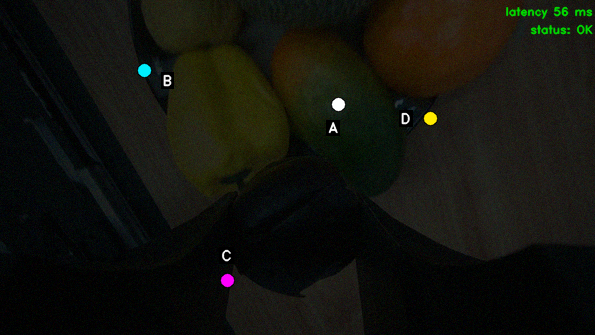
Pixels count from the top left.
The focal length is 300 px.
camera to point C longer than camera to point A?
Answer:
No
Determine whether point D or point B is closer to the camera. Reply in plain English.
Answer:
Point B, it seems.
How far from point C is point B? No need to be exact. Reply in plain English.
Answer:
I get 16 centimeters.
